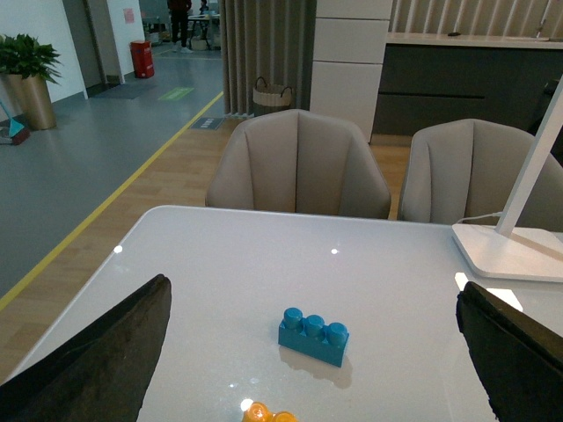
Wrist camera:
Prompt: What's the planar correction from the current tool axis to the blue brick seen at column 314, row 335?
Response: right 36 mm, then down 300 mm

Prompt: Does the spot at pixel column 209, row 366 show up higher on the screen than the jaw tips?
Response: no

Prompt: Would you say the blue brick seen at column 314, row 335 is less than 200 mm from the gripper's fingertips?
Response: no

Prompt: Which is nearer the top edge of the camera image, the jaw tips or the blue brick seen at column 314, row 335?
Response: the jaw tips

